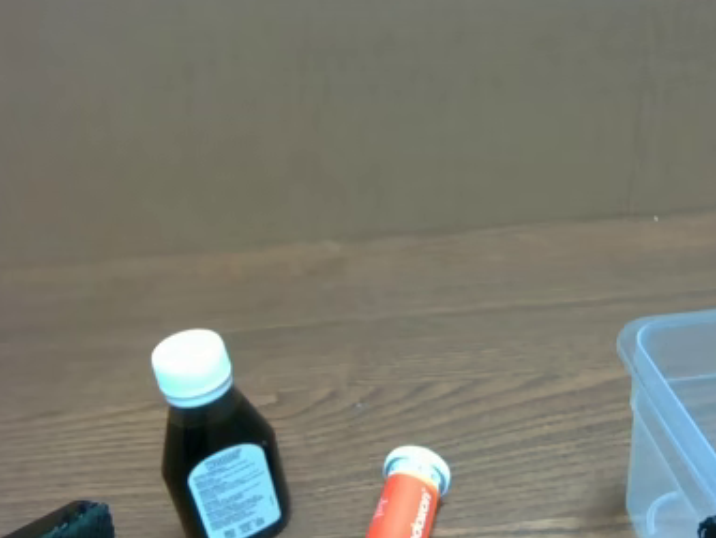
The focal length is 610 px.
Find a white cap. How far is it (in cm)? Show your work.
Pixel: (193, 368)
Opposite edges: (180, 332), (204, 403)
Span in pixels = √((204 - 180)² + (403 - 332)²) = 75 px
Actual span ≈ 3.3 cm
Depth = focal length · actual span / span in pixels = 610 · 3.3 / 75 = 26.8 cm
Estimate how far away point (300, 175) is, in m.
0.580
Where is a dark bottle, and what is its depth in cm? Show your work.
Pixel: (222, 463)
Opposite edges: (164, 454), (269, 429)
Span in pixels = √((269 - 164)² + (454 - 429)²) = 108 px
Actual span ≈ 4.7 cm
Depth = focal length · actual span / span in pixels = 610 · 4.7 / 108 = 26.5 cm
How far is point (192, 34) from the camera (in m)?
0.512
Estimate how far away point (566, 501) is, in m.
0.307
